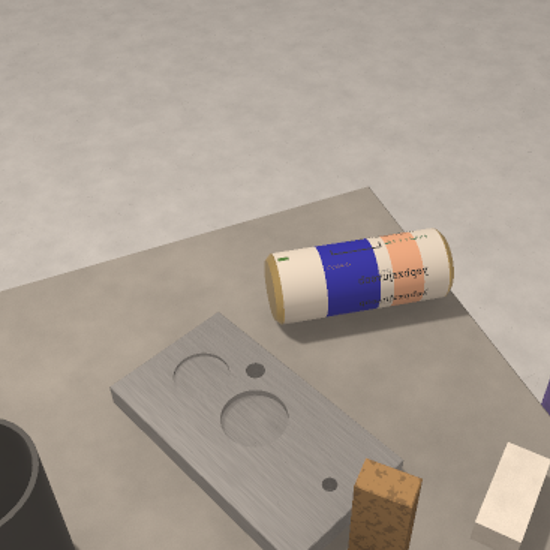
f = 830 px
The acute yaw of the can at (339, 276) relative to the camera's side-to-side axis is 12 degrees.
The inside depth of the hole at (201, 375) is 3 millimeters.
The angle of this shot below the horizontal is 45 degrees.
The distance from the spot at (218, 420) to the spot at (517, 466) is 191 millimeters.
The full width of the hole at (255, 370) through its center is 13 millimeters.
